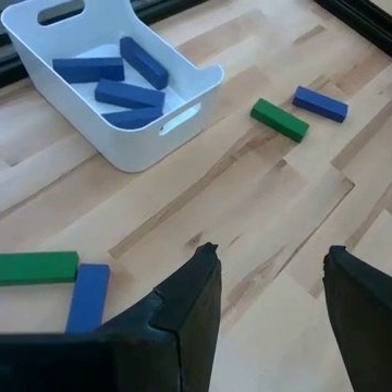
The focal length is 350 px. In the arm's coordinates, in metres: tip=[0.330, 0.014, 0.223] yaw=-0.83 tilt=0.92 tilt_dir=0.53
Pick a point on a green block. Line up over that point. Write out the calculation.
Green block: pixel (27, 268)
Where the gripper would land: (184, 357)
Offset right in the picture ≈ -0.137 m
Offset up in the picture ≈ 0.063 m
Picture right, in the arm's axes = (cos(yaw), sin(yaw)) = (cos(-0.83), sin(-0.83)) = (0.675, -0.738)
Picture up, in the arm's axes = (-sin(yaw), cos(yaw)) = (0.738, 0.675)
Move = offset right × picture right + offset up × picture up = -0.137 × (0.675, -0.738) + 0.063 × (0.738, 0.675) = (-0.046, 0.144) m
Target = tip + move = (0.330, 0.014) + (-0.046, 0.144) = (0.284, 0.158) m
Length of the move = √((-0.046)² + 0.144²) = 0.151 m
Lined up before the move (within 0.02 m)? 0.151 ≥ 0.02, so no
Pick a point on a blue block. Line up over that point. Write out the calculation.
Blue block: pixel (86, 300)
Where the gripper would land: (184, 357)
Offset right in the picture ≈ -0.085 m
Offset up in the picture ≈ 0.040 m
Picture right, in the arm's axes = (cos(yaw), sin(yaw)) = (cos(-0.83), sin(-0.83)) = (0.675, -0.738)
Picture up, in the arm's axes = (-sin(yaw), cos(yaw)) = (0.738, 0.675)
Move = offset right × picture right + offset up × picture up = -0.085 × (0.675, -0.738) + 0.040 × (0.738, 0.675) = (-0.028, 0.090) m
Target = tip + move = (0.330, 0.014) + (-0.028, 0.090) = (0.302, 0.104) m
Length of the move = √((-0.028)² + 0.090²) = 0.094 m
Lined up before the move (within 0.02 m)? 0.094 ≥ 0.02, so no
